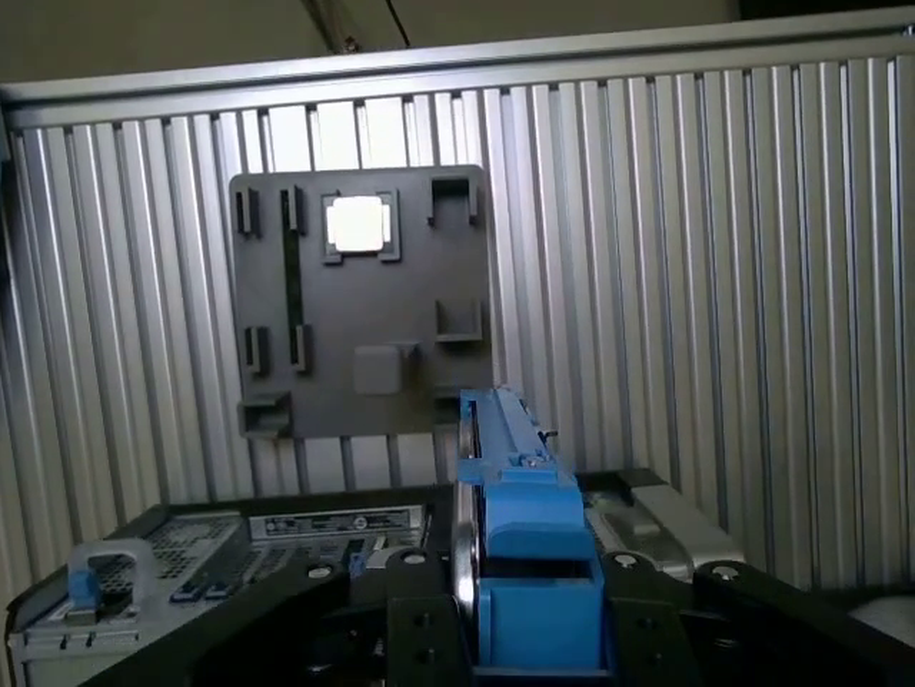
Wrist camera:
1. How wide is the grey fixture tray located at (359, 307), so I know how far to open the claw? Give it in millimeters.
206 mm.
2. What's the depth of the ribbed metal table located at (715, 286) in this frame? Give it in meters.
0.467 m.
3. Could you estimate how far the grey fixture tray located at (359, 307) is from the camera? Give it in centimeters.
45.7 cm.
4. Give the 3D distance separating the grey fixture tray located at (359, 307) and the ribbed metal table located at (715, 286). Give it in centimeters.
29.3 cm.
